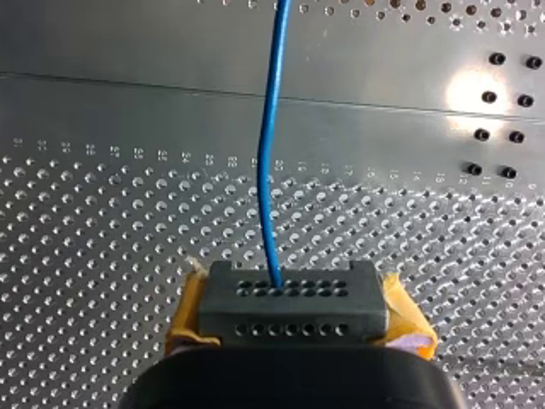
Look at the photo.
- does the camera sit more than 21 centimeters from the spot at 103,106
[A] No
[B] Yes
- B
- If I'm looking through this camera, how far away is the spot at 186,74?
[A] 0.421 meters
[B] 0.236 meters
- A
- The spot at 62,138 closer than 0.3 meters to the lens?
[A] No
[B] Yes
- A
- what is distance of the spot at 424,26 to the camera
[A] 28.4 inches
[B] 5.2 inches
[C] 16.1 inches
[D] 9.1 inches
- C
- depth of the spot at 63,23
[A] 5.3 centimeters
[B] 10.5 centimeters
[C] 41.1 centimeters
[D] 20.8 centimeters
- C
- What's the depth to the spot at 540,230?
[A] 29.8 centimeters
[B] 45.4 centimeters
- B
